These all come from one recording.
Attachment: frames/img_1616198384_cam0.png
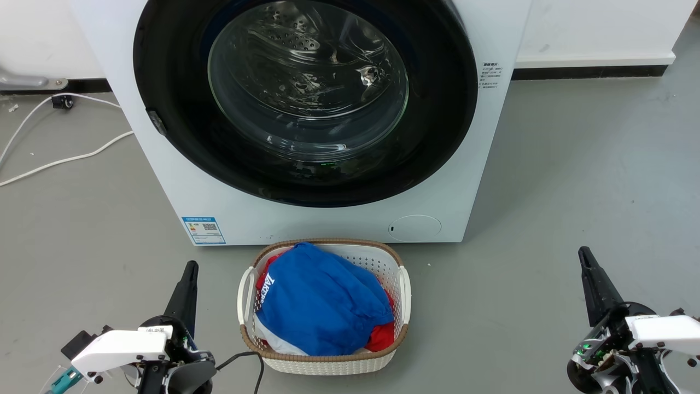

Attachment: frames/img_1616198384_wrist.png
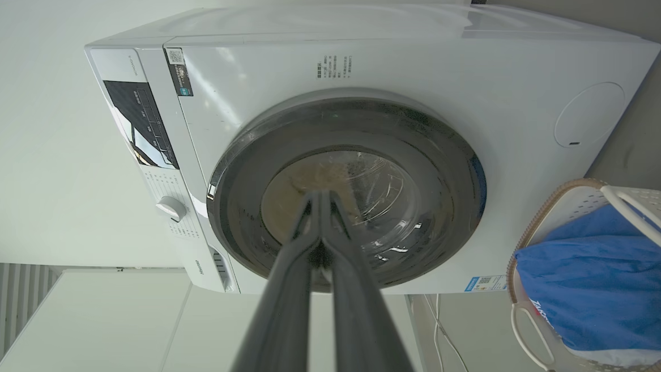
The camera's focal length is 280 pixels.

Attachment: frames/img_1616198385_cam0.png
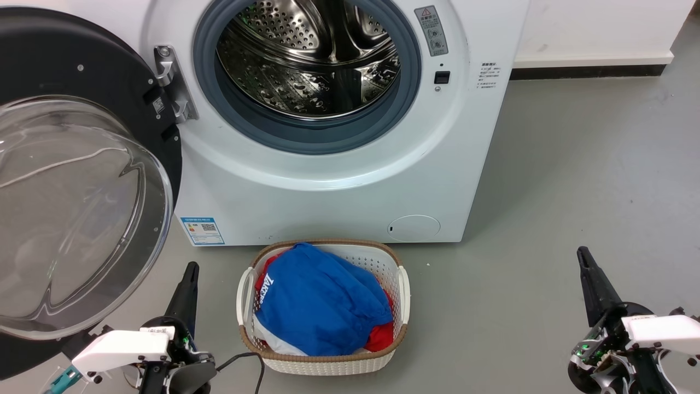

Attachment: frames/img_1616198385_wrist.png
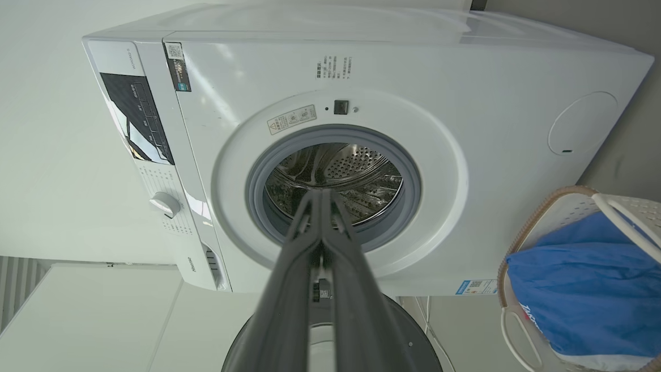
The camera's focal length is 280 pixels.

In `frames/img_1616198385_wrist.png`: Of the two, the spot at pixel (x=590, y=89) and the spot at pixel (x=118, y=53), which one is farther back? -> The spot at pixel (x=590, y=89).
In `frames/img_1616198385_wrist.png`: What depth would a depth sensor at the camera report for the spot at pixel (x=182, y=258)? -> Approximately 63.2 cm.
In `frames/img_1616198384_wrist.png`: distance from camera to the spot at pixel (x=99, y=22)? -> I'd say 74.6 cm.
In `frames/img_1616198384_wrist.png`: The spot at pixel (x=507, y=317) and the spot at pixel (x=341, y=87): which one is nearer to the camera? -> The spot at pixel (x=341, y=87), it seems.
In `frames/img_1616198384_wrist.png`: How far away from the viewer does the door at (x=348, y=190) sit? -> I'd estimate 54.6 cm.
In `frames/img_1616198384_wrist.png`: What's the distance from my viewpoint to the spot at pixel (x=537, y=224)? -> I'd say 48.9 cm.
